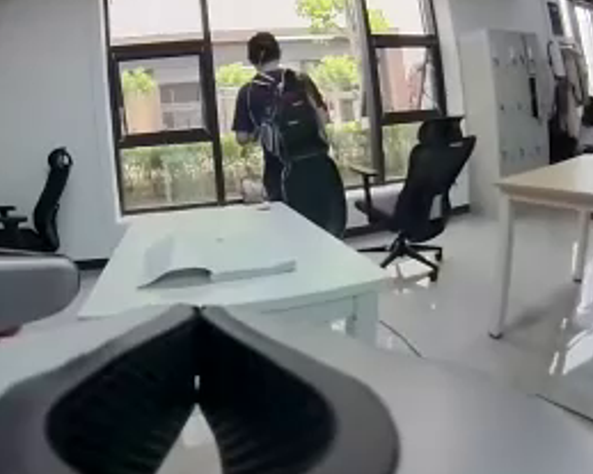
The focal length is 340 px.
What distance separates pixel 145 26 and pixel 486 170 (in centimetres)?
364.8

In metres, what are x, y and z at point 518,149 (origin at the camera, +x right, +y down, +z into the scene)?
(2.312, -0.751, 3.376)

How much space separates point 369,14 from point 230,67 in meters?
1.649

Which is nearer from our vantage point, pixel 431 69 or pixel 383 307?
pixel 383 307

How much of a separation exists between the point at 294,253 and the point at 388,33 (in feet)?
11.177

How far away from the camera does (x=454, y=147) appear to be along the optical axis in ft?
6.570

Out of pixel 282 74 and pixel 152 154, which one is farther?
pixel 152 154

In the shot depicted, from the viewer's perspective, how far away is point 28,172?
2260 millimetres

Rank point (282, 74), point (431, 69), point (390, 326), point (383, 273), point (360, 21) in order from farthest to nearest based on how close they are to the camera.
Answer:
point (431, 69) → point (360, 21) → point (390, 326) → point (282, 74) → point (383, 273)

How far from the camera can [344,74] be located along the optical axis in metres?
3.301

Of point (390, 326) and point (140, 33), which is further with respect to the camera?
point (140, 33)

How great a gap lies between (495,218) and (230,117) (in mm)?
2807

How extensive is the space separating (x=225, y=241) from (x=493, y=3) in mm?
4422

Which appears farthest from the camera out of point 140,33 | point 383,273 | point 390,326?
point 140,33

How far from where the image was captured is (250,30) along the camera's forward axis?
284.6 cm

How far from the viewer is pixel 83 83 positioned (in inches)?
88.05

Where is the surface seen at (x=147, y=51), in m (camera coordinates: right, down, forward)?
(-1.273, -1.613, 2.529)

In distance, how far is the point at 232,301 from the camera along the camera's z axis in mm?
650

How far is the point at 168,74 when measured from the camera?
268.1 centimetres

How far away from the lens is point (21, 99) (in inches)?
81.24

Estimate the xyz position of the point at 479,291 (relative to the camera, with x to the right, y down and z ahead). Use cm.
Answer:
(113.8, 37.3, 220.8)

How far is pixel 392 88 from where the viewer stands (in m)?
3.499

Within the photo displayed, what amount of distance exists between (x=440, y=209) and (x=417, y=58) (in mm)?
2149
